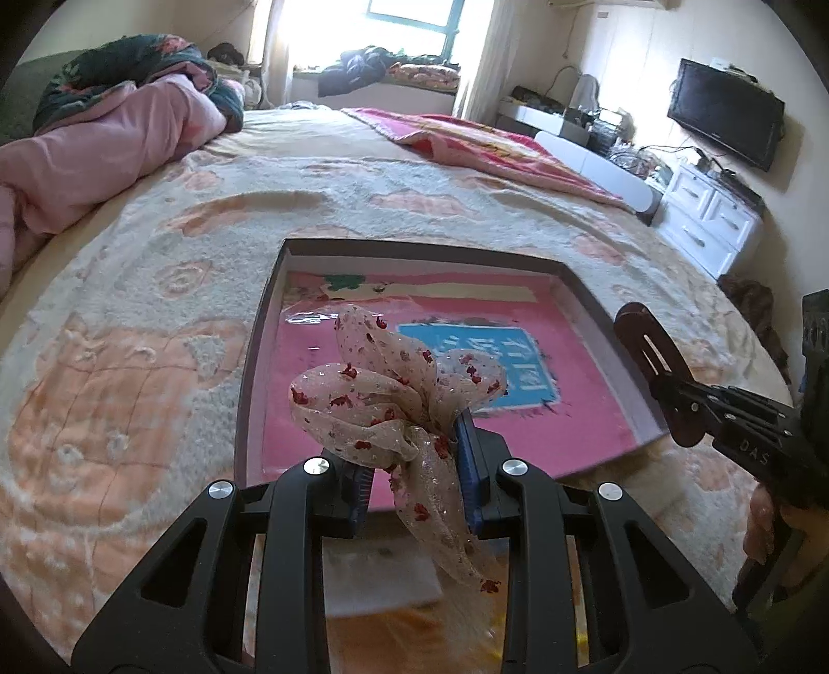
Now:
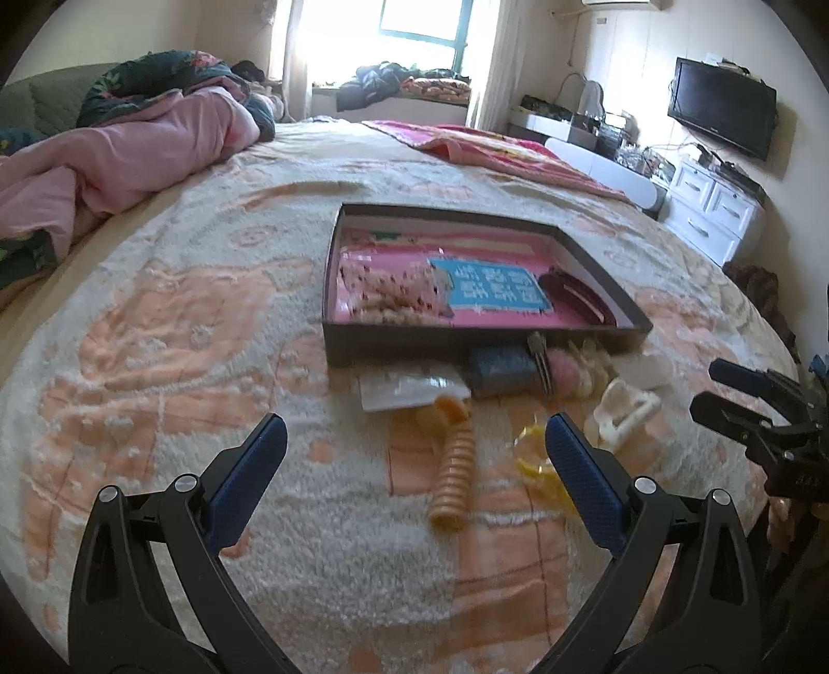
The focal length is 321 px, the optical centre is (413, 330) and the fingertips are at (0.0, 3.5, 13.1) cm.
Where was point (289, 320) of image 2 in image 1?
[209, 440]
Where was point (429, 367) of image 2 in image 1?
[389, 544]
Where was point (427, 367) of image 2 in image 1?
[386, 543]
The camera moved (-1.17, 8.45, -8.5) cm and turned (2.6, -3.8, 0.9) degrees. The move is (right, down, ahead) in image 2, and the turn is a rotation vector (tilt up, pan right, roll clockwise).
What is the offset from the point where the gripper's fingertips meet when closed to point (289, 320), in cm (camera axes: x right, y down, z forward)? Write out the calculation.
Same point in image 1: (209, 440)
Lens distortion: too large to triangulate
Depth by eye ≈ 25.0 cm
Right of the camera ≈ -10.2 cm
Down from the camera ≈ -0.9 cm
Offset = (right, down, depth) - fingertips = (-10.2, -0.9, 25.0) - (0.0, 3.5, 13.1) = (-10.2, -4.4, 11.9) cm
Between the fingers? no
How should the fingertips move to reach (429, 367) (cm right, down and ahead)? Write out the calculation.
Same point in image 1: (389, 544)
Lens distortion: too large to triangulate
Depth by eye ≈ 20.8 cm
Right of the camera = (x - centre x) × depth / focal length = (429 - 413) × 20.8 / 321 = 1.0 cm
Down from the camera = (y - centre y) × depth / focal length = (367 - 330) × 20.8 / 321 = 2.4 cm
Offset = (right, down, depth) - fingertips = (1.0, 2.4, 20.8) - (0.0, 3.5, 13.1) = (1.0, -1.1, 7.7) cm
Between the fingers? no
